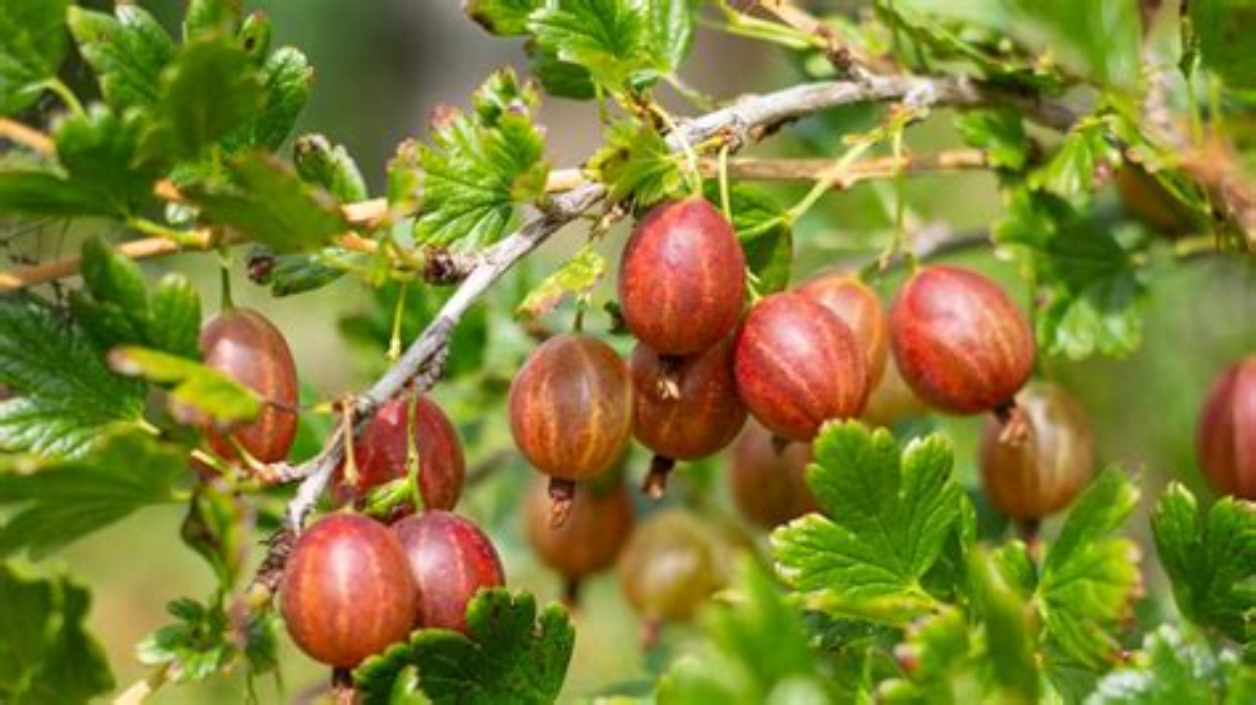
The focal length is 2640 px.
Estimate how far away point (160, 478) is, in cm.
33.7
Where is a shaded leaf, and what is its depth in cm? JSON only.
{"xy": [1090, 573], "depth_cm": 36.8}
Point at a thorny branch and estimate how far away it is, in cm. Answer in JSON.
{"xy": [589, 197], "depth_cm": 38.0}
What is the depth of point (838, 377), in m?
0.383
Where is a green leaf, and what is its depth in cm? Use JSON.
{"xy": [870, 523], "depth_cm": 37.5}
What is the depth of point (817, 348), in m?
0.379
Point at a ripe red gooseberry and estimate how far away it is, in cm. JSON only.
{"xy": [348, 592], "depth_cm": 34.1}
